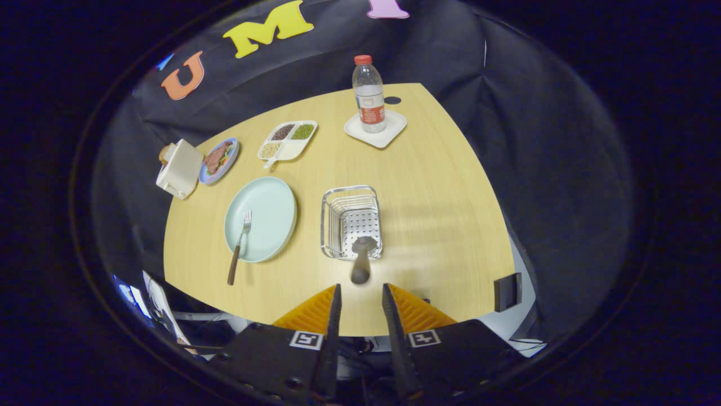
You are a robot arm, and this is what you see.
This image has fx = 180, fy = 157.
Distance of the holder at column 350, row 222 relative to the surface at column 408, row 319?
Options: 6.3 in | 9.7 in | 15.1 in
9.7 in
If I'm looking through this camera, how far away is the surface at column 321, row 322?
Options: 3.1 in | 9.3 in | 5.4 in
3.1 in
What distance is the holder at column 350, row 222 from the camera at?
Options: 12.6 in | 3.6 in | 23.4 in | 6.8 in
12.6 in
Which of the plate at column 271, row 194 and the surface at column 265, row 121 is at the greater distance from the camera?
Options: the plate at column 271, row 194 | the surface at column 265, row 121
the surface at column 265, row 121
what is distance between the surface at column 287, row 113 and the tabletop at column 428, row 214
Options: 108.7 in | 11.5 in | 51.4 in | 24.3 in
24.3 in
If you measured straight from the surface at column 265, row 121 to the plate at column 271, row 194 with a ruler, what would you get?
Options: 16.4 in | 10.7 in
16.4 in
